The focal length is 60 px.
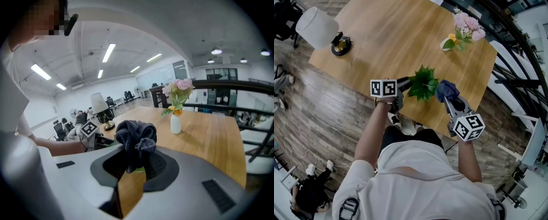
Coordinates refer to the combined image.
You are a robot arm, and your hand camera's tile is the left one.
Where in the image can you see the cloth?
(136, 137)

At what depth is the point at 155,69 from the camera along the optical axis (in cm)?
431.7

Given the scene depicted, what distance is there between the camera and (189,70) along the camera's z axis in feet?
9.441

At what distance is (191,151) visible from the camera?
0.662 feet

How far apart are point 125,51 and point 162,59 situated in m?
2.616

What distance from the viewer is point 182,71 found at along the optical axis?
318.4 centimetres

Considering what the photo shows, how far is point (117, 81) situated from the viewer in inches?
205.13

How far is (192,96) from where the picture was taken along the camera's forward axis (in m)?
2.500

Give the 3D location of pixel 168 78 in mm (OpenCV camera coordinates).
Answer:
(2192, -2288, 4006)

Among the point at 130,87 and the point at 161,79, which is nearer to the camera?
the point at 161,79

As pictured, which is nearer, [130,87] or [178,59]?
[178,59]

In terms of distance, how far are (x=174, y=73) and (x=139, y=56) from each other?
2.710 m

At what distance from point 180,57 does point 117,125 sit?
4.986 meters

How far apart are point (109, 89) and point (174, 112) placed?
18.502 ft

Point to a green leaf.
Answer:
(138, 170)

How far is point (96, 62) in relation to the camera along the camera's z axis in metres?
2.904

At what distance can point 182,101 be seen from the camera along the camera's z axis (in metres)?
0.248

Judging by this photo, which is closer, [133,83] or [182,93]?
[182,93]

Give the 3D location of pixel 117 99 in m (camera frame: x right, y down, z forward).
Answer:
(-1.652, -1.027, 5.358)
